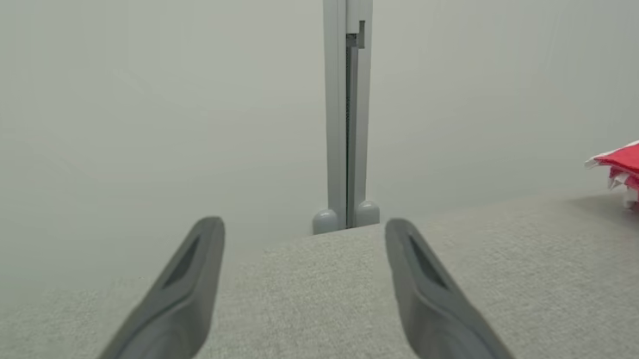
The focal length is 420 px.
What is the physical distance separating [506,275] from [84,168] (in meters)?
0.487

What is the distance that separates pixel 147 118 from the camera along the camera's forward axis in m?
0.517

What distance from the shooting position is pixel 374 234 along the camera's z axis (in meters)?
0.322

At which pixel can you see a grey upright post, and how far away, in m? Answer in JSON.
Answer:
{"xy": [349, 66], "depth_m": 0.582}

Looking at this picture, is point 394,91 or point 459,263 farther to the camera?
point 394,91

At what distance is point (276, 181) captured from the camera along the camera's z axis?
1.948 ft

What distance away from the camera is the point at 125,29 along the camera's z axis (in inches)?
18.82

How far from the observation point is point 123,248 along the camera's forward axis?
1.855 feet

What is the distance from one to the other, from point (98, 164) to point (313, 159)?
27.6cm

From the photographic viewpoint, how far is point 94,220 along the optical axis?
0.542m

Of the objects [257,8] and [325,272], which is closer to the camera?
[325,272]

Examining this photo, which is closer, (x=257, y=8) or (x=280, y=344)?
(x=280, y=344)

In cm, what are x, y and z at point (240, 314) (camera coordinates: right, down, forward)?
(-4.5, 7.7, 23.5)

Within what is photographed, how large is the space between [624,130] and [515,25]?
0.317 meters

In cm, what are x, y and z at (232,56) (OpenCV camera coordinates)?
(-10.6, -14.9, 52.0)

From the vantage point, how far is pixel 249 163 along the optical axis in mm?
573

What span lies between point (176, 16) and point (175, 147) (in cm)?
15.5

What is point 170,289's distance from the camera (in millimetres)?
79
